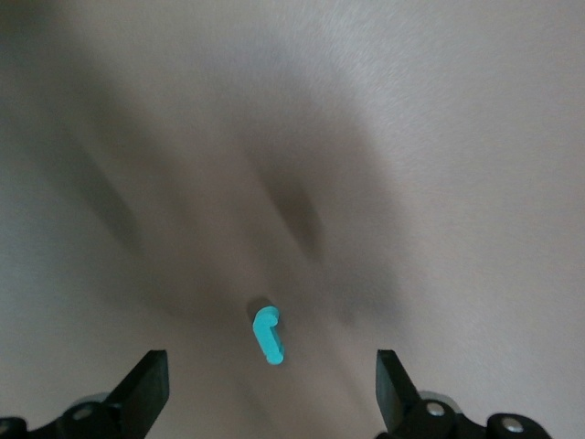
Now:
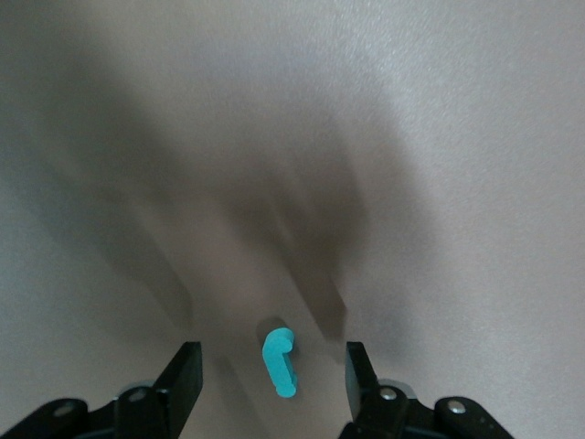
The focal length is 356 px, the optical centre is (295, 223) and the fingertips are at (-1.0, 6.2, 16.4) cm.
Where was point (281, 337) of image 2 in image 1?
[268, 314]
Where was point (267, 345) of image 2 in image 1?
[256, 321]
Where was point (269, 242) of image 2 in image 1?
[253, 234]
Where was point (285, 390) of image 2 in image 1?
[274, 358]
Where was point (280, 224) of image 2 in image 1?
[261, 217]
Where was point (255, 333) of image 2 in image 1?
[244, 310]
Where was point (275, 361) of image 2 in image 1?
[264, 333]
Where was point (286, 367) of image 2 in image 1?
[274, 338]
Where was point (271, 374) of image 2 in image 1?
[261, 345]
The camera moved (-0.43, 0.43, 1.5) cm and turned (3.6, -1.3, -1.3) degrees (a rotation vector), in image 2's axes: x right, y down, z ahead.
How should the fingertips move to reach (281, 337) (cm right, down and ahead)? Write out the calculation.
In image 1: (268, 314)
Lens distortion: small
Corrected for the turn = (268, 314) rotated by (-3.6, 1.3, 1.3) degrees = (273, 338)
Disparity in x = 273 − 281 = -8 px, too small to triangulate
Depth by eye ≈ 15.7 cm
Right of the camera = (x − centre x) × depth / focal length = (281 − 295) × 15.7 / 356 = -0.6 cm
Down from the camera = (y − centre y) × depth / focal length = (337 − 223) × 15.7 / 356 = 5.0 cm
From the fingertips = (right, down, depth) − fingertips = (-0.6, 5.0, 15.7) − (-1.0, 6.2, 16.4) = (0.4, -1.2, -0.7) cm
Between the fingers? maybe
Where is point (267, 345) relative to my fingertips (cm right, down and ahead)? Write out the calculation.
In image 1: (256, 321)
Lens distortion: small
Corrected for the turn = (256, 321) rotated by (-3.6, 1.3, 1.3) degrees = (261, 344)
Disparity in x = 261 − 267 = -6 px, too small to triangulate
Depth by eye ≈ 15.8 cm
Right of the camera = (x − centre x) × depth / focal length = (267 − 295) × 15.8 / 356 = -1.2 cm
Down from the camera = (y − centre y) × depth / focal length = (345 − 223) × 15.8 / 356 = 5.4 cm
From the fingertips = (right, down, depth) − fingertips = (-1.2, 5.4, 15.8) − (-1.0, 6.2, 16.4) = (-0.2, -0.8, -0.6) cm
Between the fingers? yes
